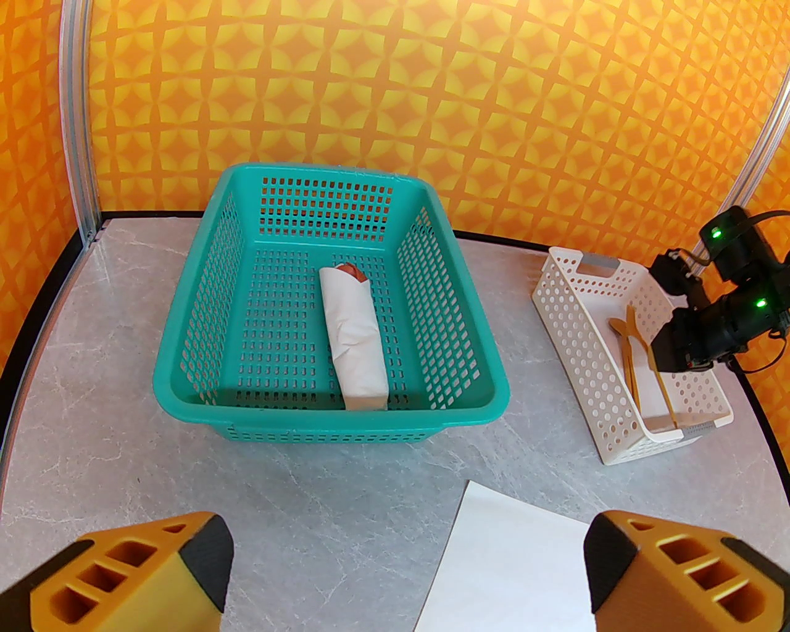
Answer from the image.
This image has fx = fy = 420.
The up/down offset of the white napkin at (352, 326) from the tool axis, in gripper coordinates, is 0.105 m down.
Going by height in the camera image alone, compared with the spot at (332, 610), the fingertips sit higher.
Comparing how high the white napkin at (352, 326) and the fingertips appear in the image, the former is higher.
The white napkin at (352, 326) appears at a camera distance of 0.415 m.
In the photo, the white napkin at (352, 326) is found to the left of the gripper.
